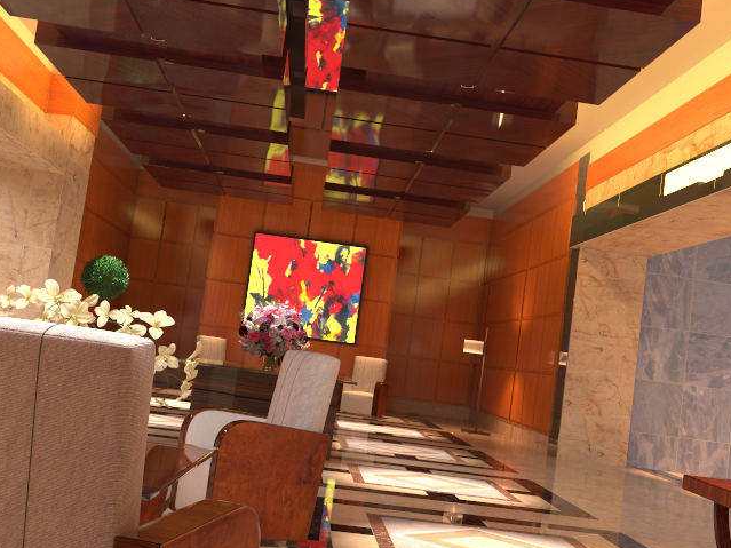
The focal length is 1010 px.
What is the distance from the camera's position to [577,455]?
1292 centimetres

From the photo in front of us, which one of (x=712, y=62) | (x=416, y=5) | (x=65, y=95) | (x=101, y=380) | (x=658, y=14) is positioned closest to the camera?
(x=101, y=380)

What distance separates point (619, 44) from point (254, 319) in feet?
13.8

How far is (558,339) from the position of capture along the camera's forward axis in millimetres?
13523

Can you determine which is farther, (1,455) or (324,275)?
(324,275)

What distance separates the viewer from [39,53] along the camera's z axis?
12245mm

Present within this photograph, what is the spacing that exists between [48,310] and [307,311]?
13890 millimetres

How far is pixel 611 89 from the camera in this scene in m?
7.85

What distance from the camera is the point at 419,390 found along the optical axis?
1976 cm

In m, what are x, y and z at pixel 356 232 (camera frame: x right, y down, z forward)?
(-0.16, -0.72, 17.70)

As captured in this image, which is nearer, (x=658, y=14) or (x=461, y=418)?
(x=658, y=14)

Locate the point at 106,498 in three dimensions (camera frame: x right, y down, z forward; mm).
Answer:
(-508, 440, 2018)

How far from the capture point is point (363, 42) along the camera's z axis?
7528mm

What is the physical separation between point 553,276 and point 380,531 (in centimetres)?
887

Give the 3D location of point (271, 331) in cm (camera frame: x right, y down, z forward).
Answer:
(-85, 52, 928)

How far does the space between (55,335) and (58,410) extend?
0.48 feet

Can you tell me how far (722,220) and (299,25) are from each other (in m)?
4.61

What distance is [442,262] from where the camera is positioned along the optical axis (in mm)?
19972

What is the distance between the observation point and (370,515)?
6.38m

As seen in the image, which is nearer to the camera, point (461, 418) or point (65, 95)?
point (65, 95)

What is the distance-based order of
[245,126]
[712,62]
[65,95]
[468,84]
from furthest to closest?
[65,95] > [245,126] > [712,62] > [468,84]

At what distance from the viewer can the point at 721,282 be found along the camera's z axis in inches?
526

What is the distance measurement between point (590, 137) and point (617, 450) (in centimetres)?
406
